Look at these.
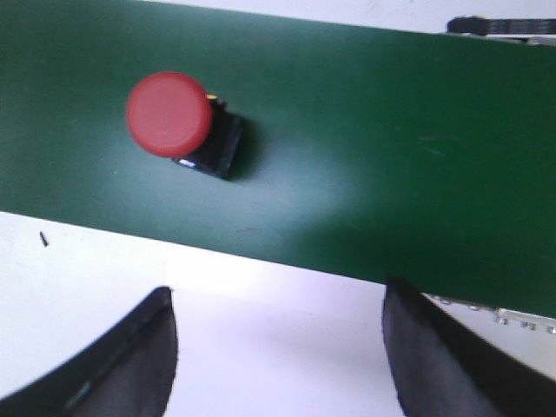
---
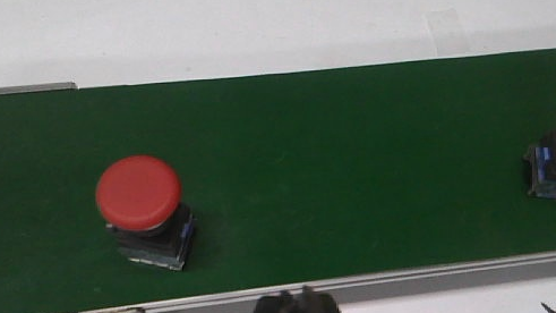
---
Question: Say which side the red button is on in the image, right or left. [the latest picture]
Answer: Left

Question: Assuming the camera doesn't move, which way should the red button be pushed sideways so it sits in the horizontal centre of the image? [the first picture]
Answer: Right

